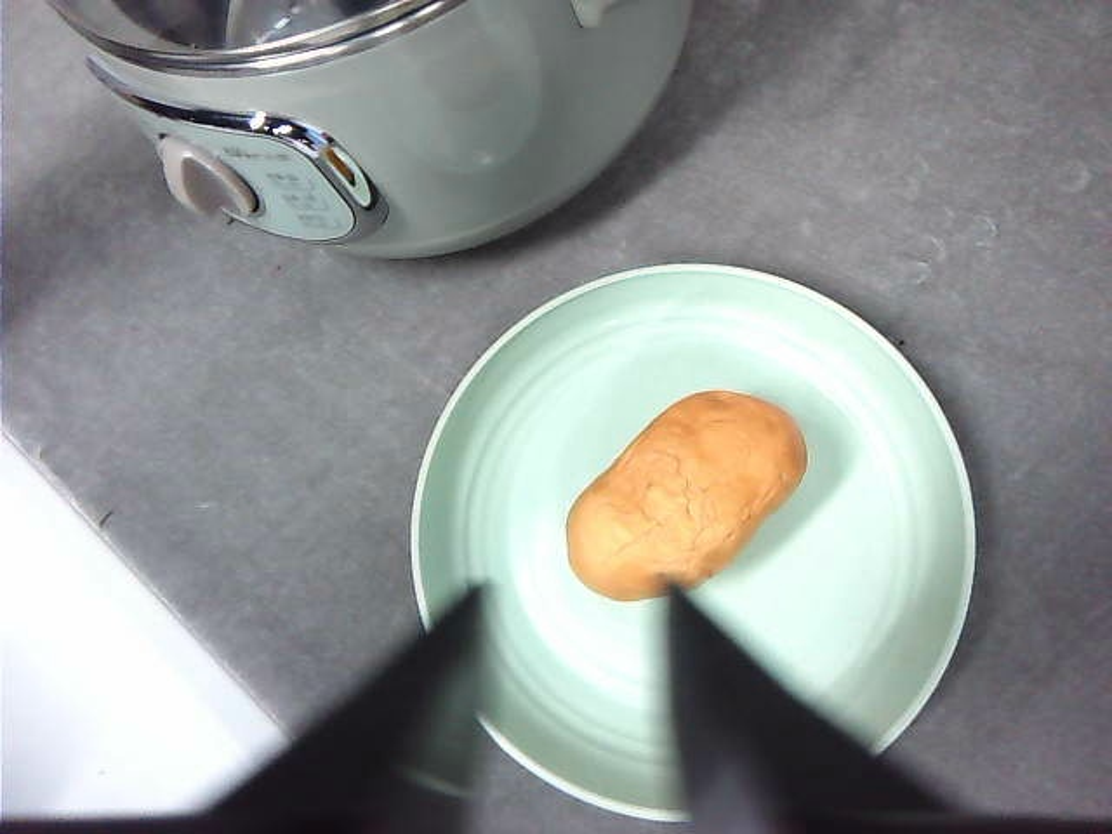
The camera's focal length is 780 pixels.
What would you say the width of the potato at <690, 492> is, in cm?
Approximately 5.1 centimetres.
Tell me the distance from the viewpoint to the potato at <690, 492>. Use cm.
Approximately 25.3 centimetres.
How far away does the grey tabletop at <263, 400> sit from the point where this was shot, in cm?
Approximately 36.6 centimetres.
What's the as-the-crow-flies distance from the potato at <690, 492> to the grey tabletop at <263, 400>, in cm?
Approximately 21.6 centimetres.
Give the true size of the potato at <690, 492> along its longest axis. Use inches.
Approximately 3.5 inches.
